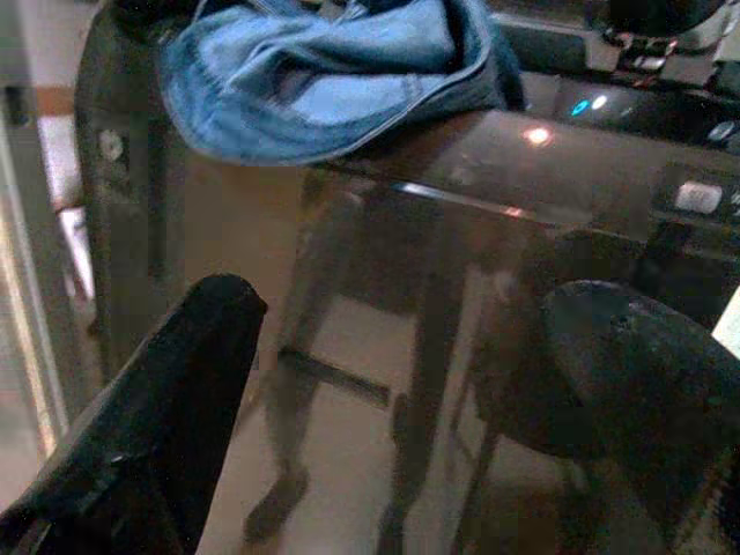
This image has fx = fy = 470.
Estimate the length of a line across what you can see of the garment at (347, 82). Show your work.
Real span ~ 21.2 cm
Opposite edges: (160, 82), (520, 82)
Span in the image = 520 - 160 = 360 px
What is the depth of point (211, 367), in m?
0.07
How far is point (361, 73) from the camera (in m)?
0.24
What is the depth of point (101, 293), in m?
0.41
